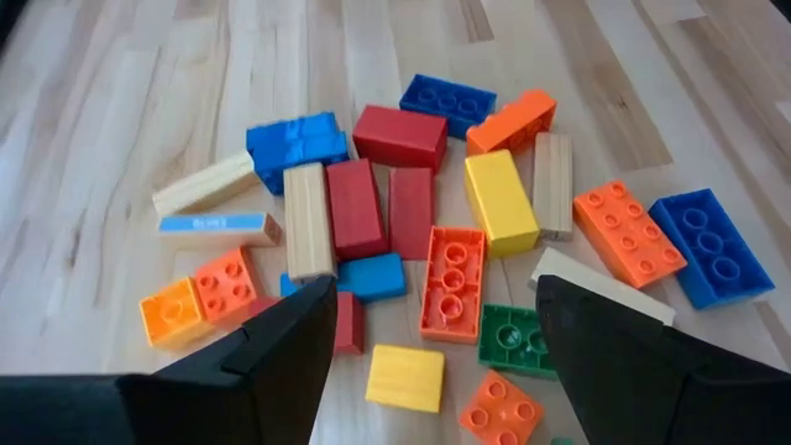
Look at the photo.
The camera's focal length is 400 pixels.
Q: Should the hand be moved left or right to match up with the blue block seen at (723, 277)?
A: right
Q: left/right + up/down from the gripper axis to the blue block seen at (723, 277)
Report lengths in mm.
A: right by 165 mm / down by 44 mm
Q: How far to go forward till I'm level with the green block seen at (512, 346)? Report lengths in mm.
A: around 79 mm
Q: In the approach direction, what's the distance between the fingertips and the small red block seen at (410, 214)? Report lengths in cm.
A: around 15.1 cm
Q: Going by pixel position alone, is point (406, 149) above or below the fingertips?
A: above
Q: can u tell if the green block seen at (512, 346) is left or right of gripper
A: right
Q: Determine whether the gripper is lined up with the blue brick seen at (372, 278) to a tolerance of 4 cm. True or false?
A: false
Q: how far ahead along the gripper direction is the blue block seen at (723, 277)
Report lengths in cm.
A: around 9.6 cm
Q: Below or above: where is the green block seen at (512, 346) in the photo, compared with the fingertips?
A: below
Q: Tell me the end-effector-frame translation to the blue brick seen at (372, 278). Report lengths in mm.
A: left by 27 mm / down by 57 mm / forward by 120 mm
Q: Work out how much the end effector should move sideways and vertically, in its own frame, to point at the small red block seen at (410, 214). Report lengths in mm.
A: left by 3 mm / down by 27 mm
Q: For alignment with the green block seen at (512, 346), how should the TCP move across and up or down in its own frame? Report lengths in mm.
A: right by 49 mm / down by 76 mm
